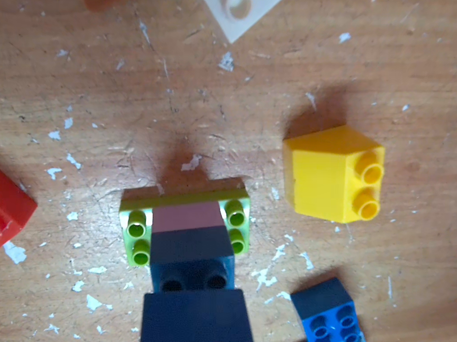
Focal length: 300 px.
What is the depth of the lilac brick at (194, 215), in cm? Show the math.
Actual span ~ 3.0 cm
Opposite edges: (153, 220), (221, 213)
Span in pixels = sqrt((221 - 153)**2 + (220 - 213)**2) = 68 px
Distance from the camera = focal length * actual span / span in pixels = 300 * 3.0 / 68 = 13.2 cm
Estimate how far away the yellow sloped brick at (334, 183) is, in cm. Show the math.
Actual span ~ 4.1 cm
Opposite edges: (334, 127), (334, 221)
Span in pixels = 221 - 127 = 94 px
Distance from the camera = focal length * actual span / span in pixels = 300 * 4.1 / 94 = 13.1 cm
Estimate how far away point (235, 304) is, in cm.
8.9
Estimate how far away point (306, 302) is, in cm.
18.5
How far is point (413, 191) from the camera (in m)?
0.167
